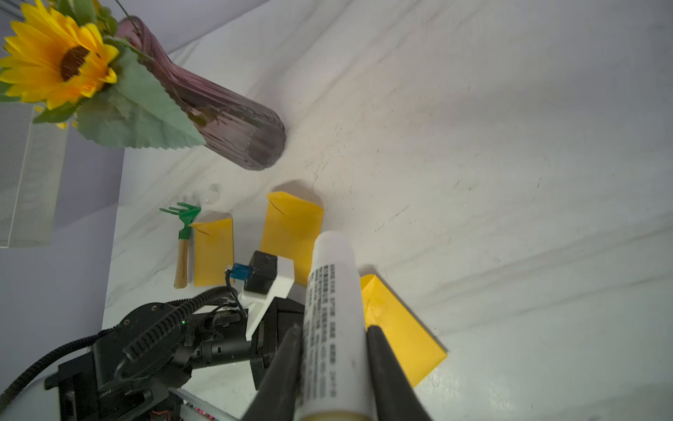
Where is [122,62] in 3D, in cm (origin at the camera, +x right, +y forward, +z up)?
(-15.6, 17.6, 9.9)

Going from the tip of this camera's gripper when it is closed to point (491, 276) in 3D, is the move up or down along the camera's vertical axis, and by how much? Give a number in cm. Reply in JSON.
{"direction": "down", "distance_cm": 2.1}

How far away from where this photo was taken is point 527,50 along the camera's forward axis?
264 mm

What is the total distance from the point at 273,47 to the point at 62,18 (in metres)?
0.328

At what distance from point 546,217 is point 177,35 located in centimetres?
80.7

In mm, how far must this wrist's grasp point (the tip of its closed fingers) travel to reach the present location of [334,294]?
17

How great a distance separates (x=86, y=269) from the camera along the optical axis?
0.645 m

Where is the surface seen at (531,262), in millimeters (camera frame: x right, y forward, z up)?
(204, 242, -54)

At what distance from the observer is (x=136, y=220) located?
1.966 feet

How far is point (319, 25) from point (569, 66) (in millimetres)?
347

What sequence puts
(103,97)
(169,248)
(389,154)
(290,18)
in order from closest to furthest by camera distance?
(103,97) → (389,154) → (290,18) → (169,248)

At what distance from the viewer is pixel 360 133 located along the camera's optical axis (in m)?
0.345

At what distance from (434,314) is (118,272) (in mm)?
755

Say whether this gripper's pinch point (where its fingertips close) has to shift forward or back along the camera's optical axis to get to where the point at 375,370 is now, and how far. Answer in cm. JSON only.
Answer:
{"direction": "back", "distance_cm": 2.3}

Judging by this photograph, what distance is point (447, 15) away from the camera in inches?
12.12

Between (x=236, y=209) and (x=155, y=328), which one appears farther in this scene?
(x=236, y=209)

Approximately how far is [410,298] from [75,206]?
2.787 feet

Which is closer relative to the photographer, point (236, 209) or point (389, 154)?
point (389, 154)

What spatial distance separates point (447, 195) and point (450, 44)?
18.4 cm

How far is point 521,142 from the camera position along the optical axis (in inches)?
10.13

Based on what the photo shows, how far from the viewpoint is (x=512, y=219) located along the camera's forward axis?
253 mm

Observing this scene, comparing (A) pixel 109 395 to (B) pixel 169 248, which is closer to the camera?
(A) pixel 109 395

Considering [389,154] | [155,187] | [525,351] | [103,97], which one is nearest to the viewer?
[103,97]

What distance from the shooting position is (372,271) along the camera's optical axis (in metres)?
0.314

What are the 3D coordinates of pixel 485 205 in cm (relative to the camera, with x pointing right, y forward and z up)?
(17.2, 26.5, 0.0)

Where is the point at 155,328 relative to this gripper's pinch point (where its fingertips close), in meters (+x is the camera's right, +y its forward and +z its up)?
(-0.159, 0.115, -0.051)

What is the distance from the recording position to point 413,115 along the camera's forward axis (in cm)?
31.3
